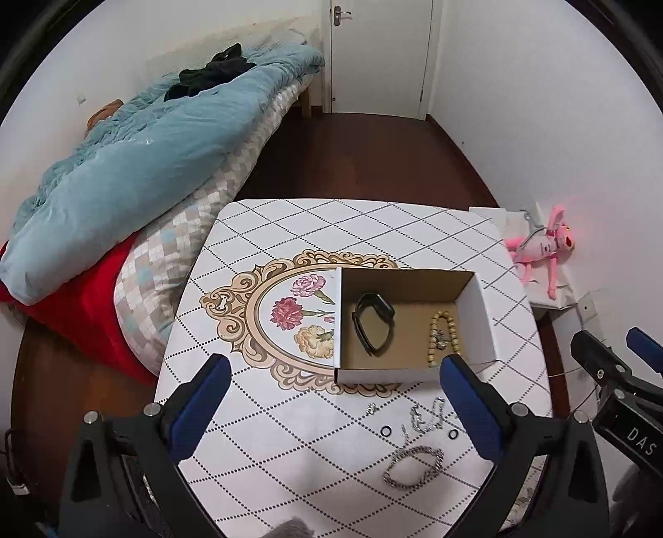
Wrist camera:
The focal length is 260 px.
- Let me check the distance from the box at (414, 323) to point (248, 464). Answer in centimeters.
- approximately 27.4 cm
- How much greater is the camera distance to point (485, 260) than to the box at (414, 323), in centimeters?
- approximately 6.6 cm
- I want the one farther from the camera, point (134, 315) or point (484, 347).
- point (134, 315)
